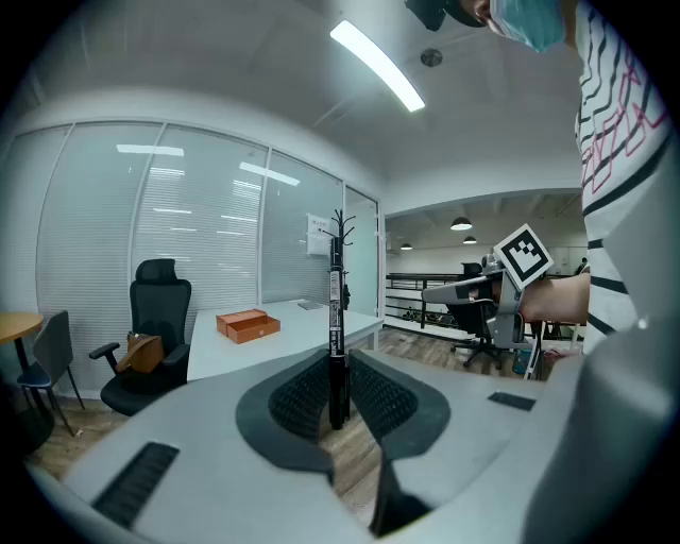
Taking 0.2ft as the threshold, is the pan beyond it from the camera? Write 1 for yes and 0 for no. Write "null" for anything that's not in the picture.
null

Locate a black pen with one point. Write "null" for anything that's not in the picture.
(x=336, y=318)

